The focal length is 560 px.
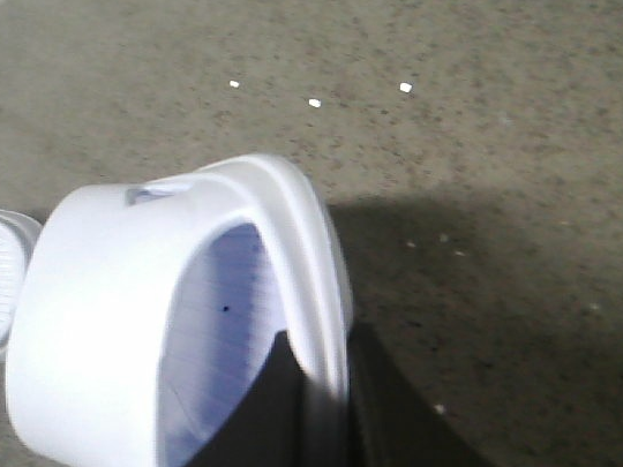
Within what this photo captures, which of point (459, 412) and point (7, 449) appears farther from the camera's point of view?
point (7, 449)

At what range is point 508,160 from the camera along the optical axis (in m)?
0.243

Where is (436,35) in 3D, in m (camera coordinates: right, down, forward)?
(0.066, -0.104, 0.293)

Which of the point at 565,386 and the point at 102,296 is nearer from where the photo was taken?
the point at 102,296

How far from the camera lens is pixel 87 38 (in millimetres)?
525

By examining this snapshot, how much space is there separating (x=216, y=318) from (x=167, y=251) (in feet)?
0.090

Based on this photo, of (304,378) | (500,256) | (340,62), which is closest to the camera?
(304,378)

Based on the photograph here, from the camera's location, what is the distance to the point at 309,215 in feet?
0.379

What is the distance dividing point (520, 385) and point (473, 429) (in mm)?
24

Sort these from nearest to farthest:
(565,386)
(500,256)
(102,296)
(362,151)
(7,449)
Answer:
1. (102,296)
2. (565,386)
3. (500,256)
4. (362,151)
5. (7,449)

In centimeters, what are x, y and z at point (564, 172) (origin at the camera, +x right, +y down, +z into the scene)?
(10.3, -2.5, 22.7)

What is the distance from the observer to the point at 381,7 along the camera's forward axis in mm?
324

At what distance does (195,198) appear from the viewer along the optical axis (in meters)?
0.122

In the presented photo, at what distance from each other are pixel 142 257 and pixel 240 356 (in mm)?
38

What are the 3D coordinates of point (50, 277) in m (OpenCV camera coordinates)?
(-0.055, 0.009, 0.122)

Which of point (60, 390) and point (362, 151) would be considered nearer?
point (60, 390)

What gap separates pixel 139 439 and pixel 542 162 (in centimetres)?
19.3

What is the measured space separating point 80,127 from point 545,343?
40.1 centimetres

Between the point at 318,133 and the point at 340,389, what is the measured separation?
0.234 metres

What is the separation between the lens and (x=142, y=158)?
402mm

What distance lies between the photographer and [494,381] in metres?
0.212

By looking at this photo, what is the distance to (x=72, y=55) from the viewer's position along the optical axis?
1.734 ft

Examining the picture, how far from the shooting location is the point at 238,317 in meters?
0.135
